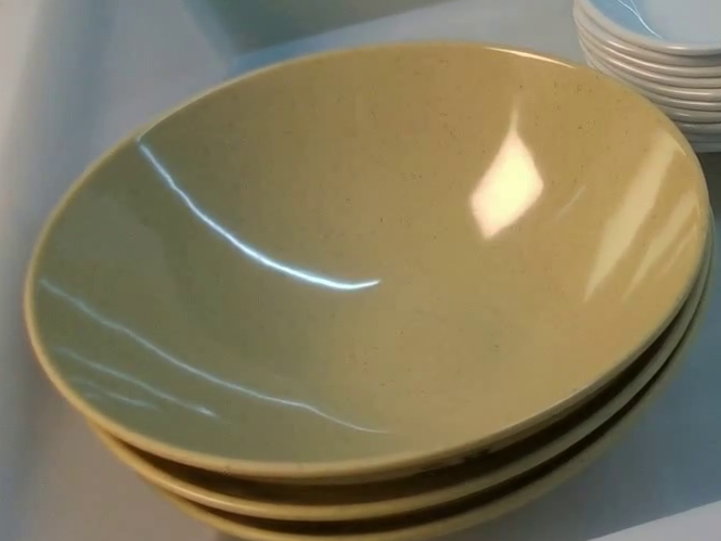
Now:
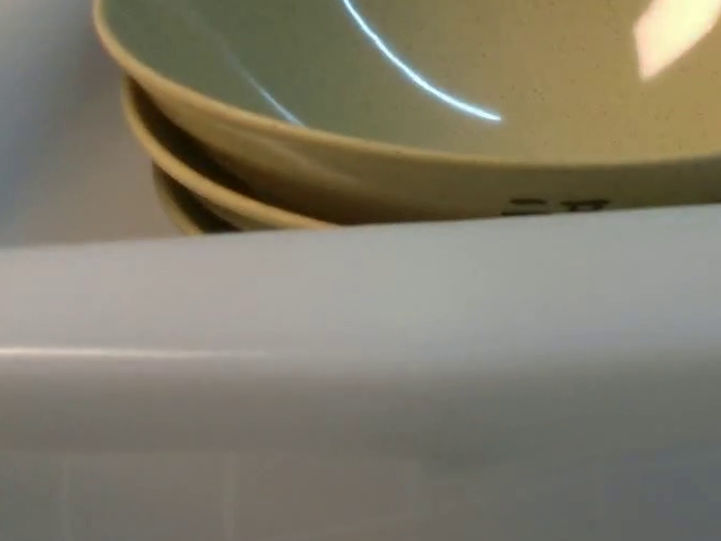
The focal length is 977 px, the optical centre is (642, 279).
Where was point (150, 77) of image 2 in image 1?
[95, 448]
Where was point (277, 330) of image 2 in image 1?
out of view
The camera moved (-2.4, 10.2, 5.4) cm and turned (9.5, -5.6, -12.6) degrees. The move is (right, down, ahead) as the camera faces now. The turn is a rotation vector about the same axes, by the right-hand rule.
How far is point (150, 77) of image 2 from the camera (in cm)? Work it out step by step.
In image 1: (95, 448)
Lens distortion: small
Corrected for the turn = (95, 448) rotated by (-9.5, 5.6, 12.6) degrees = (158, 493)
Disparity in y = 493 - 77 = 416 px
Pixels from centre = 493 - 279 = 214 px
Depth = (focal length · move down - pixels from centre · move ahead) / disparity = (977 · 10.2 - 214 · 5.4) / 416 = (9965.4 - 1155.6) / 416 = 8809.8 / 416 = 21.2 cm
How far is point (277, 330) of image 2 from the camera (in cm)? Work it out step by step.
In image 1: out of view, so can't triangulate
Depth by eye ≈ 12.9 cm
